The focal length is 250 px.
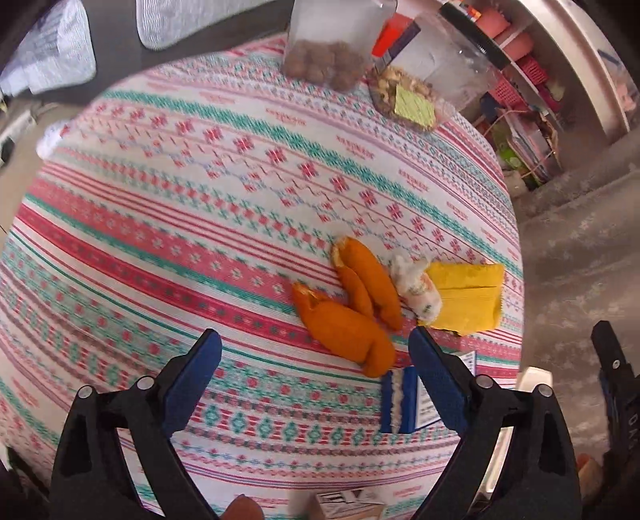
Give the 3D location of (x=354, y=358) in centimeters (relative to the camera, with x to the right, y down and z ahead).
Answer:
(2.6, 6.2, 15.4)

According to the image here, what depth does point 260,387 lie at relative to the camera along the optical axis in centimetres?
14.2

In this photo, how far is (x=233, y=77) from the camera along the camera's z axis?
0.648ft

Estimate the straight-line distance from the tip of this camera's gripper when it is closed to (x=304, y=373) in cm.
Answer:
4.5

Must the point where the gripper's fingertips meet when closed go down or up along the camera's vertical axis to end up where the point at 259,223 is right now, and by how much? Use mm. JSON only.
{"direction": "up", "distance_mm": 63}

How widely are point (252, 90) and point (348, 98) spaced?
0.351 ft

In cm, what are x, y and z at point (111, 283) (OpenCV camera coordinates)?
(-13.4, 1.3, 12.1)

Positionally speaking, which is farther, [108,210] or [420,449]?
[420,449]

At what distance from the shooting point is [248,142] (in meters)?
0.179

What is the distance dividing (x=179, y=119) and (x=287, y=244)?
15.0 centimetres

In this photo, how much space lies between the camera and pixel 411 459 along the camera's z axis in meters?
0.161

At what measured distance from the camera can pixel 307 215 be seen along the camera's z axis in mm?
181

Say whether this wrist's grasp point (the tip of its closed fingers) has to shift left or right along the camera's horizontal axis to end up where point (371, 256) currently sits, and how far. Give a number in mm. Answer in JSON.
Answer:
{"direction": "right", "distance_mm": 41}

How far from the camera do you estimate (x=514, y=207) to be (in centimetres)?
68.7

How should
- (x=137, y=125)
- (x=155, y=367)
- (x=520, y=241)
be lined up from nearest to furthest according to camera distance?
(x=155, y=367) → (x=137, y=125) → (x=520, y=241)

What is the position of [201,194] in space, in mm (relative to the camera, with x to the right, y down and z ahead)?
(-80, -50, 156)

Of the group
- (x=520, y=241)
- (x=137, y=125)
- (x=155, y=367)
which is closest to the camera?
(x=155, y=367)

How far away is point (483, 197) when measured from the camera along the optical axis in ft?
0.925

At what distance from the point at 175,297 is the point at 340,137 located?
19.5 centimetres

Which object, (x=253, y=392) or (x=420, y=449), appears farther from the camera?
(x=420, y=449)

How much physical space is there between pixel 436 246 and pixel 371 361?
136 millimetres

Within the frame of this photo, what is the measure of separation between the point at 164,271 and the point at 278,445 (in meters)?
0.139

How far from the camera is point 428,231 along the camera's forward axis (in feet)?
0.734

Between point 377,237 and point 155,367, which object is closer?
point 155,367

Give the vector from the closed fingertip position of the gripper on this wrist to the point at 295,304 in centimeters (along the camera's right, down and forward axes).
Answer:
(-1.3, -0.8, 3.2)

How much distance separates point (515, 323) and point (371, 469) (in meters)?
0.269

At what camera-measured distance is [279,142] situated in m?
0.188
